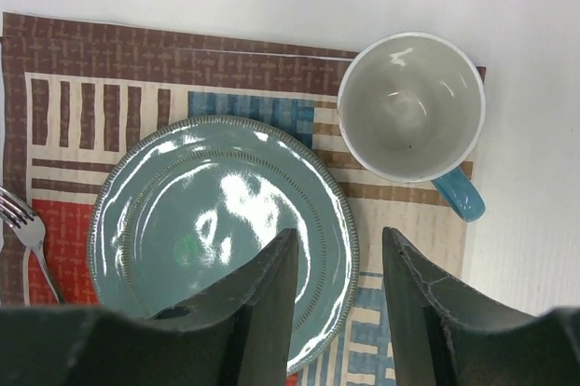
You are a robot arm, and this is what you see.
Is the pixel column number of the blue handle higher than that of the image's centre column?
Yes
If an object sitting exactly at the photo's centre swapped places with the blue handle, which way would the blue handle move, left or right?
Left
